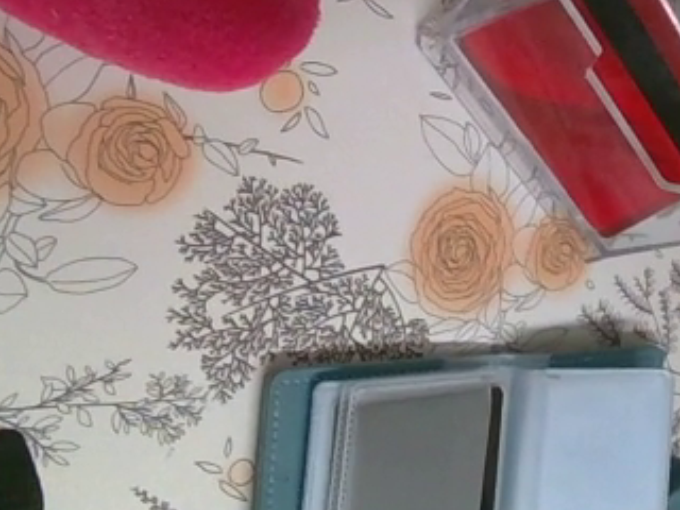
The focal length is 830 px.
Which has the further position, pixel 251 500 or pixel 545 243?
pixel 545 243

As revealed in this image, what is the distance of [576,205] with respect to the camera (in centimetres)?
26.5

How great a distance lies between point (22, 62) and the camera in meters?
0.190

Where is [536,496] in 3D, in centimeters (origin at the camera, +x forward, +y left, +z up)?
(27.0, -6.3, -7.7)

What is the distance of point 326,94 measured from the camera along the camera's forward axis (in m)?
0.227

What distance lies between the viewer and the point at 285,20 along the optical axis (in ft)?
0.435

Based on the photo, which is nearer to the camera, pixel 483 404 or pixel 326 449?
pixel 326 449

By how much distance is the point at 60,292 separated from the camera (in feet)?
0.662

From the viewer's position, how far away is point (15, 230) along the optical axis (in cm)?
19.5

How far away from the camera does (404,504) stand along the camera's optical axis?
0.813ft

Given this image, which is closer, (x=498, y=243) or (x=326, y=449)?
(x=326, y=449)

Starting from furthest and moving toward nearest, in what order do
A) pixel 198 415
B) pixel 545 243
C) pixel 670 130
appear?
pixel 545 243, pixel 670 130, pixel 198 415

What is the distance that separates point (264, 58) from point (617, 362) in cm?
20.3

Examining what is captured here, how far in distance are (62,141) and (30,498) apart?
11.4 cm

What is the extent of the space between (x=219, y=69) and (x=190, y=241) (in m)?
0.083

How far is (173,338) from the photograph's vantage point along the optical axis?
0.711ft

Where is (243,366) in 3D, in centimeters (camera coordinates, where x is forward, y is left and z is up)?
(22.7, 2.5, -2.9)

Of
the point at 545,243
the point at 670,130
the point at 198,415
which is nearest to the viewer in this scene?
the point at 198,415

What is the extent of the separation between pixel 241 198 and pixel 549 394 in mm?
119

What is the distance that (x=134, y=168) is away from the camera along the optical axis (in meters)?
0.206

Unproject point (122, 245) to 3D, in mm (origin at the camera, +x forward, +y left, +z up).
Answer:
(207, 52, 3)

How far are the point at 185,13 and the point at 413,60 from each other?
0.391 feet

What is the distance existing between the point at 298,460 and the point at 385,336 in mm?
42
